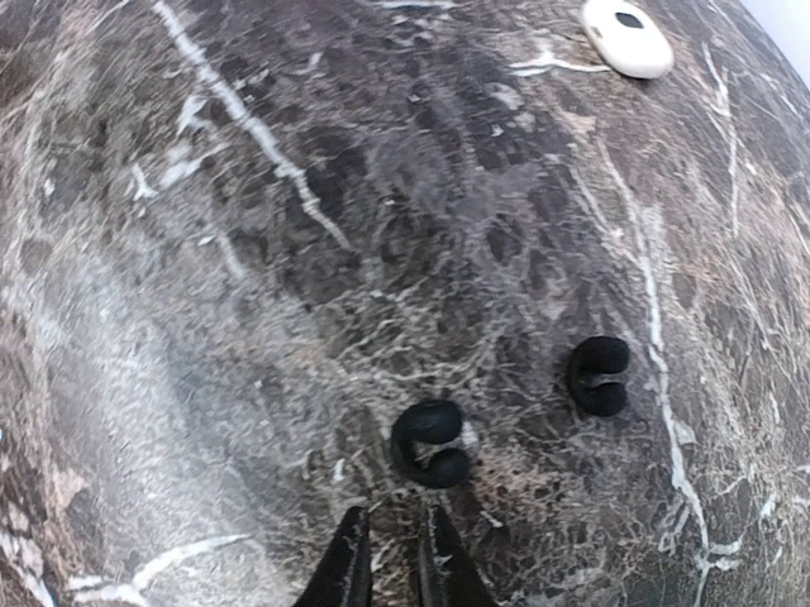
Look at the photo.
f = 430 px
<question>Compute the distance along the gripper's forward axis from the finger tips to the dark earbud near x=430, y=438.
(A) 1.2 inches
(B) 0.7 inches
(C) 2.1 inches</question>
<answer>A</answer>
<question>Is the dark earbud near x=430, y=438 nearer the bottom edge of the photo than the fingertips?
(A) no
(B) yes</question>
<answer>A</answer>
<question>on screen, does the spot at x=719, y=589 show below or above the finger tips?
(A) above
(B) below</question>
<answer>B</answer>
